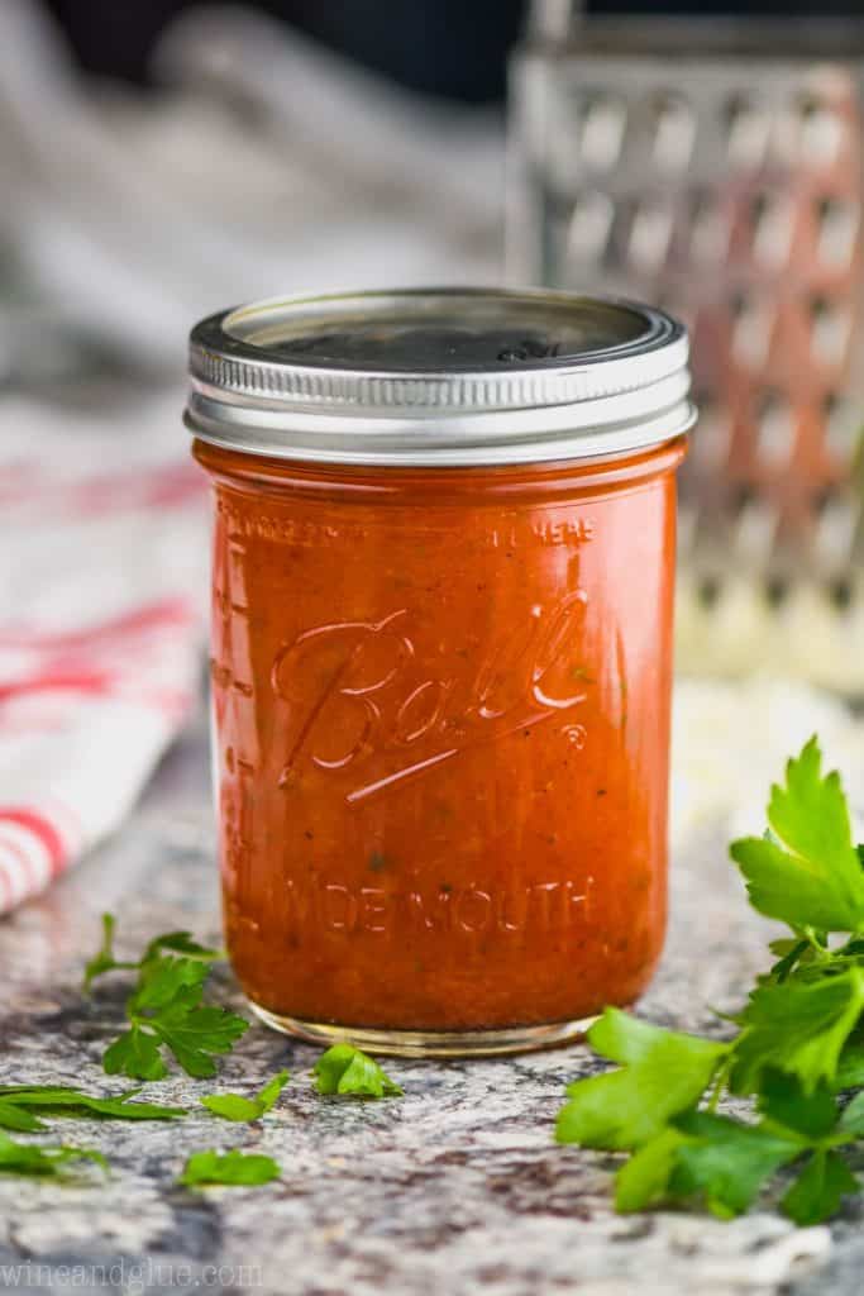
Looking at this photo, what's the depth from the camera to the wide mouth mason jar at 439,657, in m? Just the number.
0.509
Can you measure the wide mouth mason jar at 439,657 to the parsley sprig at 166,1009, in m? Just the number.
0.084
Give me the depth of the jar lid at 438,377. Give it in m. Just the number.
0.501
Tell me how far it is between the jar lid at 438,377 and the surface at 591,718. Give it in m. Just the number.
0.068
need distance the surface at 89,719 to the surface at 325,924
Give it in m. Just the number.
0.161
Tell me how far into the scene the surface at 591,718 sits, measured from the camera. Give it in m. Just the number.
0.524
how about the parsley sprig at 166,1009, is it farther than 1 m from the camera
No.
